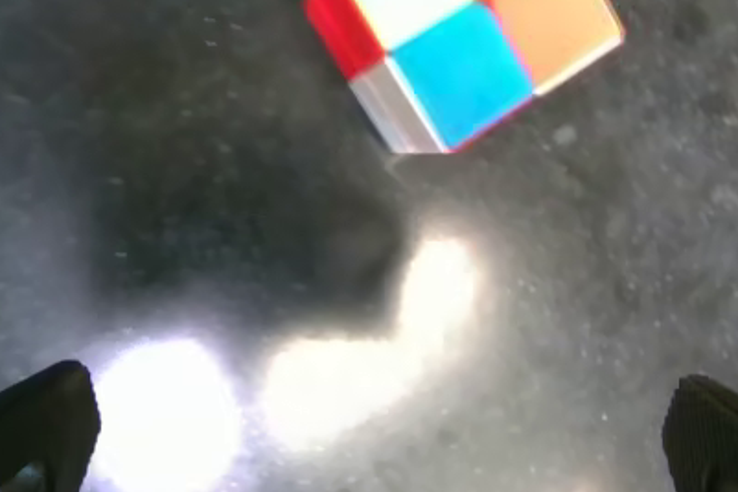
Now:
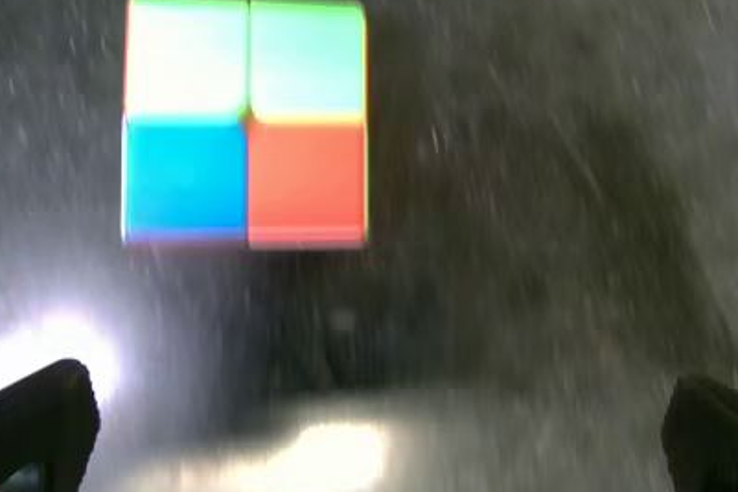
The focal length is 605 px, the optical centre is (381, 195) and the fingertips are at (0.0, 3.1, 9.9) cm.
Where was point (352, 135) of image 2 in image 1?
out of view
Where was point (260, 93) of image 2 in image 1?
out of view
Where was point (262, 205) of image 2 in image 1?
[536, 59]
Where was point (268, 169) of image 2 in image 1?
[523, 25]
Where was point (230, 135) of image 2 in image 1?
[479, 13]
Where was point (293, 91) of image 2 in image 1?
out of view
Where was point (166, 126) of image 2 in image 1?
[425, 39]
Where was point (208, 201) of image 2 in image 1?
[497, 80]
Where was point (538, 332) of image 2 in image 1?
[713, 51]
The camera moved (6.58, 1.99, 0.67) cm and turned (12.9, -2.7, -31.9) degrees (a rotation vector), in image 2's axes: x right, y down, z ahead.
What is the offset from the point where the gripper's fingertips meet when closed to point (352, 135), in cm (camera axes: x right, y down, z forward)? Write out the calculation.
In image 1: out of view, so can't triangulate
Estimated depth ≈ 12.6 cm
Right of the camera = (x - centre x) * depth / focal length = (352 - 381) * 12.6 / 605 = -0.6 cm
Down from the camera = (y - centre y) * depth / focal length = (135 - 195) * 12.6 / 605 = -1.2 cm
From the fingertips = (right, down, depth) - fingertips = (-0.6, -1.2, 12.6) - (0.0, 3.1, 9.9) = (-0.6, -4.3, 2.7) cm
If I closed now, would that point be between the fingertips? no
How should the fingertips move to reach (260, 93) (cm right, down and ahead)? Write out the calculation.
In image 1: out of view, so can't triangulate
Estimated depth ≈ 12.4 cm
Right of the camera = (x - centre x) * depth / focal length = (260 - 381) * 12.4 / 605 = -2.5 cm
Down from the camera = (y - centre y) * depth / focal length = (93 - 195) * 12.4 / 605 = -2.1 cm
From the fingertips = (right, down, depth) - fingertips = (-2.5, -2.1, 12.4) - (0.0, 3.1, 9.9) = (-2.5, -5.2, 2.5) cm
If I closed now, would that point be between the fingertips? no
